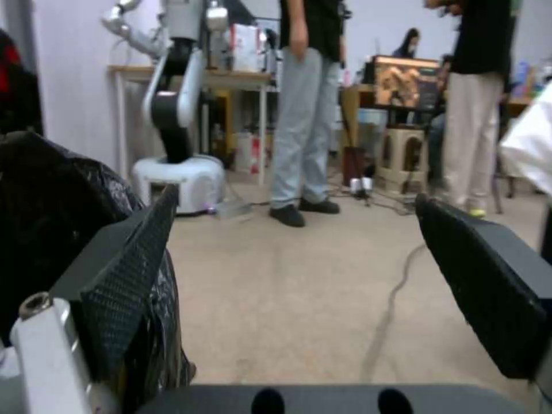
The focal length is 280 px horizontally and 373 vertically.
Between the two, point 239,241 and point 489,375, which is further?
point 239,241

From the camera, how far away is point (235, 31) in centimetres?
212.5

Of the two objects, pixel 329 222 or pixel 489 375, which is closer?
pixel 489 375

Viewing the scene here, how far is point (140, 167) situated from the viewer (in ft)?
4.951

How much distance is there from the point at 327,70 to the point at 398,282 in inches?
34.67

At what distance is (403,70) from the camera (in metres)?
2.159

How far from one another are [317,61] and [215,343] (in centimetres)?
105.6

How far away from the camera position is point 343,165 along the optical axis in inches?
97.36

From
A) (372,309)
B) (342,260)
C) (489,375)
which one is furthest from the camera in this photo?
(342,260)

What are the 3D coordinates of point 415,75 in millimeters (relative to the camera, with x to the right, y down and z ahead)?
(1074, -768, 2153)

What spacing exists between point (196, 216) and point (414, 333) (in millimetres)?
1176

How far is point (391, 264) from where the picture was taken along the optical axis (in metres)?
1.131

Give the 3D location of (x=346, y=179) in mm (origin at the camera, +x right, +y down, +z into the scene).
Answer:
(601, -176, 2427)

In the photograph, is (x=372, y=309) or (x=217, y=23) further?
(x=217, y=23)

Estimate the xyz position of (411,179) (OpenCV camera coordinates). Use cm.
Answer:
(111.3, -16.7, 229.4)

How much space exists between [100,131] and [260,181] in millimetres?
1225

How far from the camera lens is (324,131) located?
5.135 feet

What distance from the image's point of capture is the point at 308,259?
3.771 ft

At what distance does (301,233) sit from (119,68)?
164.8 centimetres

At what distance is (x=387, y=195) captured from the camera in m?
2.193

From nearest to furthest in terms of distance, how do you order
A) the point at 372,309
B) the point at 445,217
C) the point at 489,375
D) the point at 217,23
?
the point at 445,217
the point at 489,375
the point at 372,309
the point at 217,23

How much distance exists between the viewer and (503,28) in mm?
1501

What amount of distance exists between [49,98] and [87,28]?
1.563 ft
